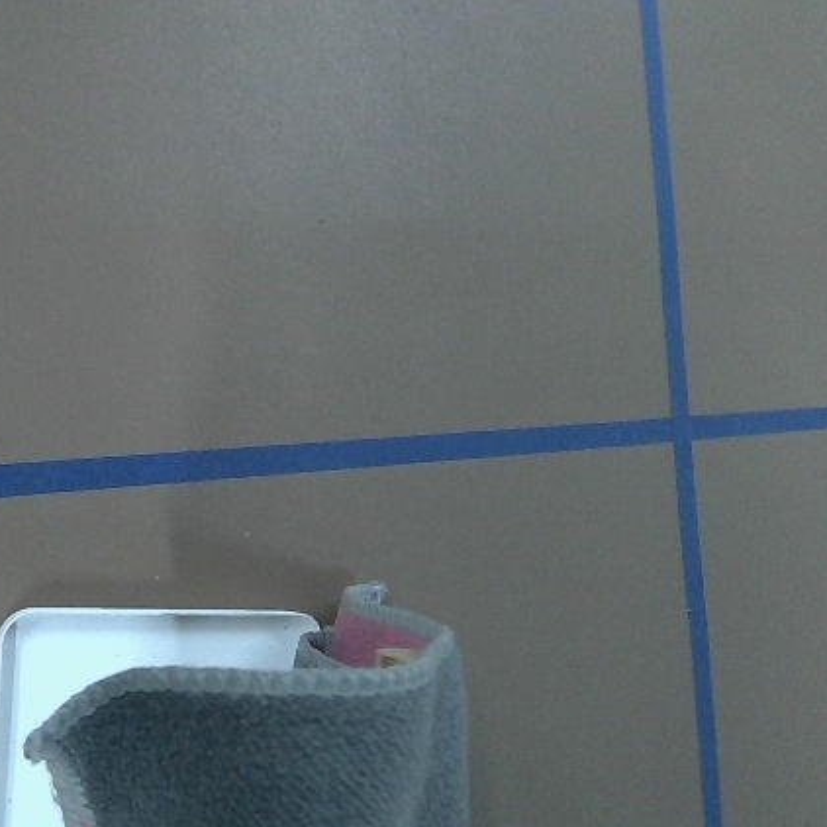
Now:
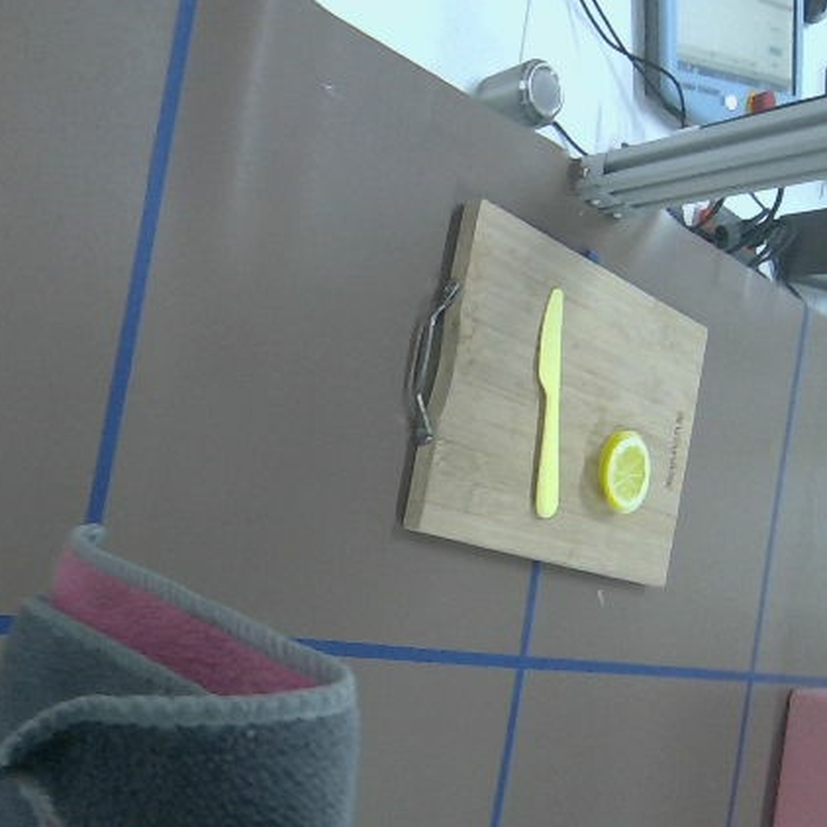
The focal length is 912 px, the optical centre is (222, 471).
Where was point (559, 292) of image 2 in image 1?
out of view
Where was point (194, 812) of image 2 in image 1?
moved
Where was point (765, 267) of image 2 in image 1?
out of view
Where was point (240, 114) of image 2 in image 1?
out of view
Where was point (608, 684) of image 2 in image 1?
out of view
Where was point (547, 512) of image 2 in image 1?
out of view
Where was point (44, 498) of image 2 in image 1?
[613, 261]
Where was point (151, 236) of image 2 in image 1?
out of view
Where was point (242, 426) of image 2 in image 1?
[800, 129]
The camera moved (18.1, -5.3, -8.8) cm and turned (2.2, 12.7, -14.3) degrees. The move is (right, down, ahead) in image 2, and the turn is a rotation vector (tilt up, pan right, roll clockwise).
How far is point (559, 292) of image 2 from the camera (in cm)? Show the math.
In image 1: out of view, so can't triangulate
Depth by eye ≈ 69.9 cm
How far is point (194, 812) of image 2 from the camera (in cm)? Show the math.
In image 1: it moved, so can't triangulate
Depth by eye ≈ 15.3 cm
